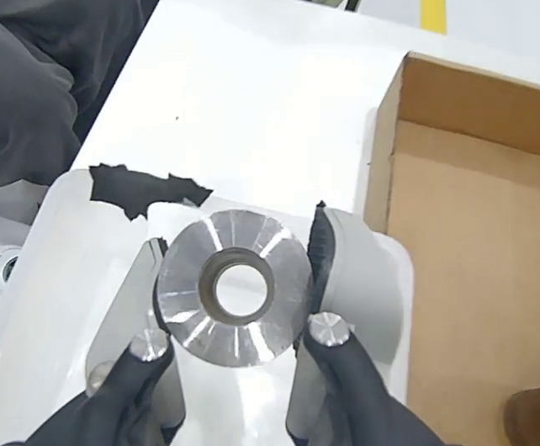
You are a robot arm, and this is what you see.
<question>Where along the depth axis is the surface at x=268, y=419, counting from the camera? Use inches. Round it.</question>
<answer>10 inches</answer>
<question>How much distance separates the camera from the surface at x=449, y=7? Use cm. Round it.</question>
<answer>154 centimetres</answer>
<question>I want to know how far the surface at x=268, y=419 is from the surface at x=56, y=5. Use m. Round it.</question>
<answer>0.59 metres</answer>
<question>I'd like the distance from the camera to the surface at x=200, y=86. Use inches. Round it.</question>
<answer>15 inches</answer>
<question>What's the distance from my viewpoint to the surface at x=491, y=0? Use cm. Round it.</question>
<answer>160 centimetres</answer>
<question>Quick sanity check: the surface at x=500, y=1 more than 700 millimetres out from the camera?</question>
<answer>yes</answer>
